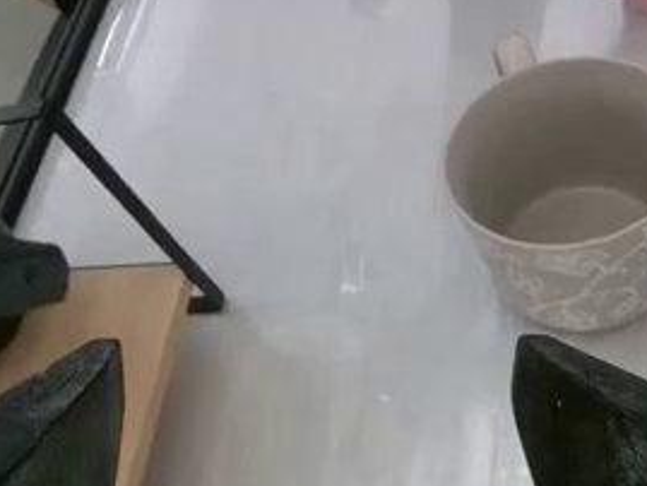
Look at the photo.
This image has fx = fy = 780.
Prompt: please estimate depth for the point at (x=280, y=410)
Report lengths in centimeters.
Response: around 42.0 centimeters

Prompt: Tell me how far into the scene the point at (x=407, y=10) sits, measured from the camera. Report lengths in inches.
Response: around 21.9 inches

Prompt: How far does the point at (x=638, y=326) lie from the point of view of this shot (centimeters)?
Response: around 37.8 centimeters

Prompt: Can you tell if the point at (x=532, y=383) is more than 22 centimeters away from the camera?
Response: nope

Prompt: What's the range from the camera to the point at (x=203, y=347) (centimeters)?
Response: around 46.0 centimeters

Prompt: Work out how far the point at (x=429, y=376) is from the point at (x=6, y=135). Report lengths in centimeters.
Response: around 42.0 centimeters

